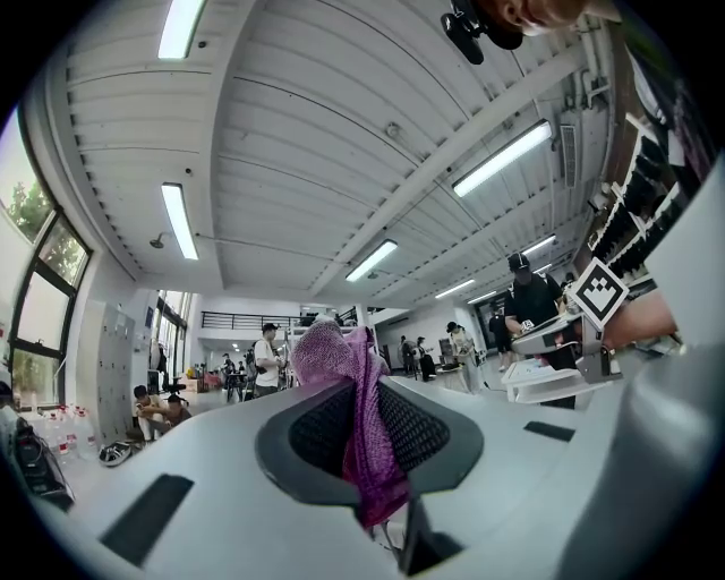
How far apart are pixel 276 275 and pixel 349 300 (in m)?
1.950

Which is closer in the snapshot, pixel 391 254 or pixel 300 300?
pixel 391 254

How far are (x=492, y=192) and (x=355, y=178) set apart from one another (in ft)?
6.516

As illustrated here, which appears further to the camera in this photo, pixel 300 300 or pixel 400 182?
pixel 300 300

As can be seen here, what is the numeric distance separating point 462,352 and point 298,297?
3.695 metres

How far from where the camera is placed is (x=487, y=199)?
2065mm

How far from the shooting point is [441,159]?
1.374 m

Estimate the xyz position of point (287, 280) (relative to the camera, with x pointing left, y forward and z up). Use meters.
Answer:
(1.616, 3.494, 0.236)

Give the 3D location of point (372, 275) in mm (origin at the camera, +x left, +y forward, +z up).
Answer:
(-174, 3111, 284)

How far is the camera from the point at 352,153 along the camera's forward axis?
1383mm

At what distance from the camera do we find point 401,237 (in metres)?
2.750

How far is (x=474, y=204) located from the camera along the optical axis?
215.2 cm

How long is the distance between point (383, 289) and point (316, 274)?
1971mm

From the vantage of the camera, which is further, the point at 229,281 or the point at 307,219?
the point at 229,281

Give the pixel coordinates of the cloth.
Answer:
(341, 375)

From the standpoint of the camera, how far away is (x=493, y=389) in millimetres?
2572

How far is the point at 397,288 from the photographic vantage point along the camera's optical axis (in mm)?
4389

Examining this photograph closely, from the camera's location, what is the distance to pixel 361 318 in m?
4.408
